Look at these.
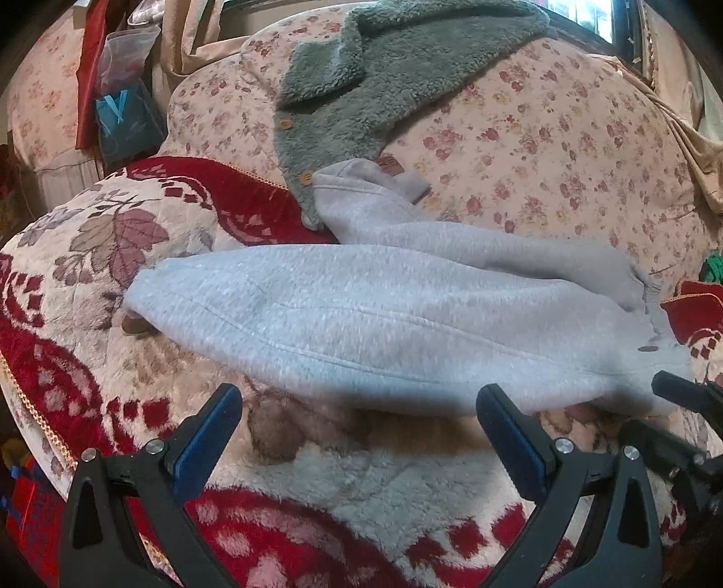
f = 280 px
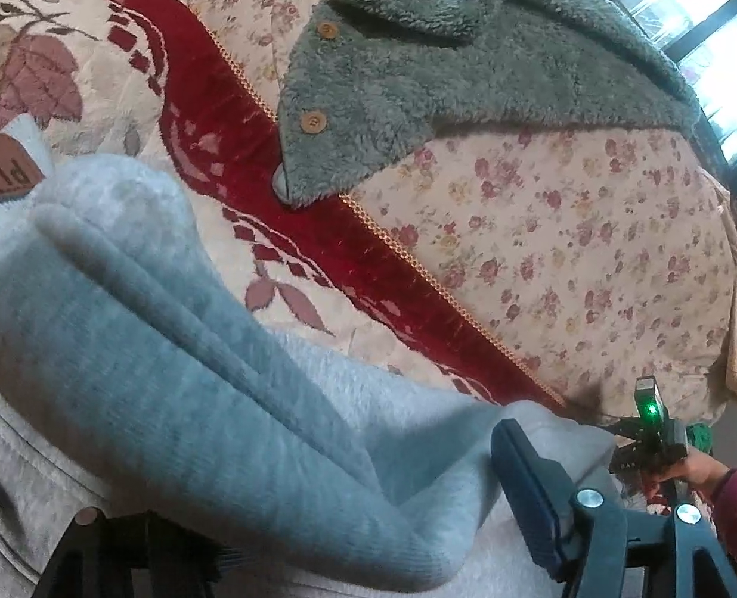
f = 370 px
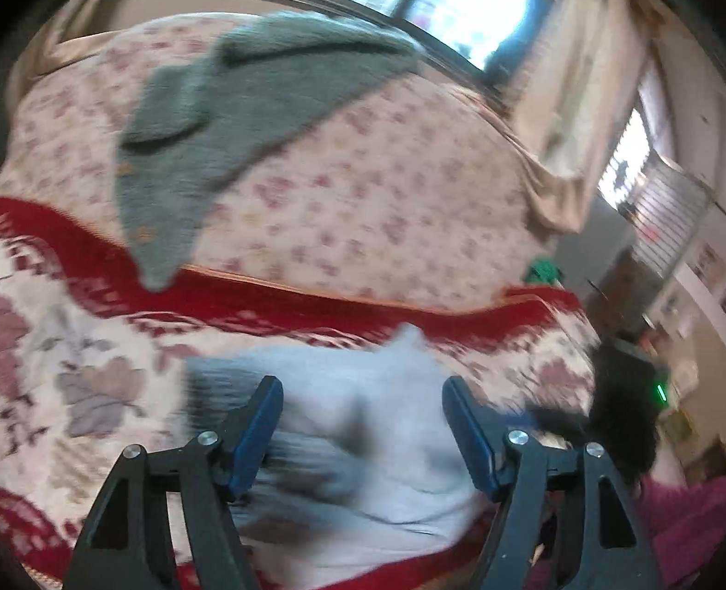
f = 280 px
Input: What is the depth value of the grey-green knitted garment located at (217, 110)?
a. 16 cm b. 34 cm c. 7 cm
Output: b
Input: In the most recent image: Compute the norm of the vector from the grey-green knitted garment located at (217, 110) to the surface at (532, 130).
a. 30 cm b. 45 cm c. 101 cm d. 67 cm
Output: c
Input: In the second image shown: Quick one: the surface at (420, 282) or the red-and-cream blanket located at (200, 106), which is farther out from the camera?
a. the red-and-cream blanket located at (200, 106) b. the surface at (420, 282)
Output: b
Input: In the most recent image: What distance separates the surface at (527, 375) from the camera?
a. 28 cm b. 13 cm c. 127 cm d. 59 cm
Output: d
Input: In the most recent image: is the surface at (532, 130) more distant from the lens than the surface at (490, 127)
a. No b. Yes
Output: b
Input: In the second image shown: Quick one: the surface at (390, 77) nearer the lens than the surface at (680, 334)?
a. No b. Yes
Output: b
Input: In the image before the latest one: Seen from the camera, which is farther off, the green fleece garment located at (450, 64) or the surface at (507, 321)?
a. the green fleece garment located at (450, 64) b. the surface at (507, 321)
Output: b
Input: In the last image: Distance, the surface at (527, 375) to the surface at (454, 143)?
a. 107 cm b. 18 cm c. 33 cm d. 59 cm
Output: d
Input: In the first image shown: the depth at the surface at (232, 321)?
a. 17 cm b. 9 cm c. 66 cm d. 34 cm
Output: a
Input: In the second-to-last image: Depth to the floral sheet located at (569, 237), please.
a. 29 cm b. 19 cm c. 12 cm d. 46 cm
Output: d
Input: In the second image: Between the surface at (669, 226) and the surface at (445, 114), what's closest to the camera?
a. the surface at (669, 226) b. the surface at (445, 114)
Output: b
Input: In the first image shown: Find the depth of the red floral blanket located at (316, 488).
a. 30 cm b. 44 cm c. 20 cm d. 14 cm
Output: d
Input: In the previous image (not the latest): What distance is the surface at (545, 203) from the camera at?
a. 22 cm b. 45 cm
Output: b
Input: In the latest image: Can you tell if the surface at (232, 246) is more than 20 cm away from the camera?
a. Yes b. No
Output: a
